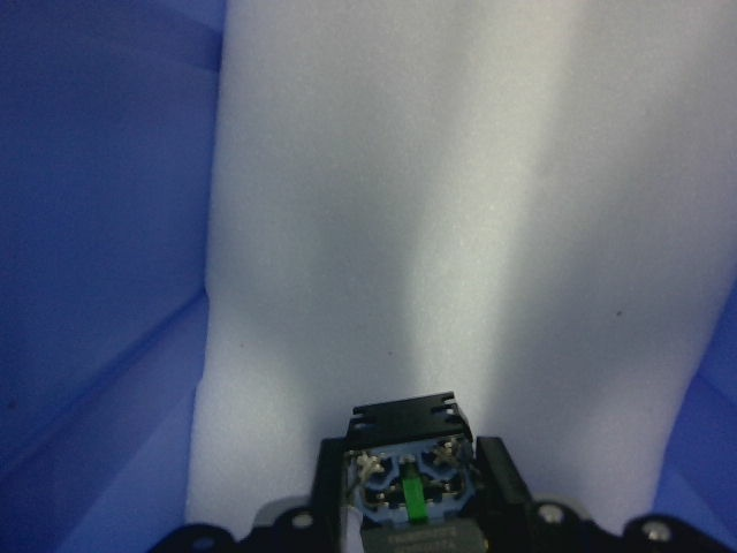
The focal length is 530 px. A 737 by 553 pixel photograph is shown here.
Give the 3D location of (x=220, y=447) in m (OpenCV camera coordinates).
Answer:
(-0.062, 0.070, 0.213)

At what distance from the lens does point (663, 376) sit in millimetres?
194

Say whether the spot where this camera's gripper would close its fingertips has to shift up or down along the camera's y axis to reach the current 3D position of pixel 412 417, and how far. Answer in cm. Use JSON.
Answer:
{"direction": "up", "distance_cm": 1.8}

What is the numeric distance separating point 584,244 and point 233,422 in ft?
0.48

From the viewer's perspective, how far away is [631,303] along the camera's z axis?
0.19 metres

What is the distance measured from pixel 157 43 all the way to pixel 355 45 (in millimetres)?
64

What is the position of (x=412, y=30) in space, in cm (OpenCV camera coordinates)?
(1.2, -7.6, 16.8)

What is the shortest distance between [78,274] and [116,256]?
1.5cm

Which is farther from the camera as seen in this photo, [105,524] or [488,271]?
[488,271]

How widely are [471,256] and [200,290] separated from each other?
9.8cm

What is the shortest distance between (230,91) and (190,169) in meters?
0.03

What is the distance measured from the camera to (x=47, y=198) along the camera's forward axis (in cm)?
10.0

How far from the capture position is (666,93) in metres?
0.17

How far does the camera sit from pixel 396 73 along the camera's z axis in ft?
0.56

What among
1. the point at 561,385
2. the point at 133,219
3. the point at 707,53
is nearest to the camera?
the point at 133,219

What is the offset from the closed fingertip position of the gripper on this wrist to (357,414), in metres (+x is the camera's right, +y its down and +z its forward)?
(-0.016, -0.017, 0.003)

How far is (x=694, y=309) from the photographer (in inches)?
7.34

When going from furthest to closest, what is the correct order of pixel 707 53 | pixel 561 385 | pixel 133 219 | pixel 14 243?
pixel 561 385
pixel 707 53
pixel 133 219
pixel 14 243

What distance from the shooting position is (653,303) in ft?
0.61

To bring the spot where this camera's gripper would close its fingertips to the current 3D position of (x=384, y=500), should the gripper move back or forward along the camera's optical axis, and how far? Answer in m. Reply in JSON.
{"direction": "back", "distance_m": 0.028}

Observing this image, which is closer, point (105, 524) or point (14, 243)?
point (14, 243)

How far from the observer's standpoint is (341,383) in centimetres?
20.2

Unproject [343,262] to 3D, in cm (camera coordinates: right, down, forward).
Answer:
(-1.1, -0.4, 19.0)

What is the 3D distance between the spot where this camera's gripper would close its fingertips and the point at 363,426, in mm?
23

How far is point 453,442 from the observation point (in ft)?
0.47

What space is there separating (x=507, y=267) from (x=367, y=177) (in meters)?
0.06

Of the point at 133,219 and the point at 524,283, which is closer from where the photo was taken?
the point at 133,219
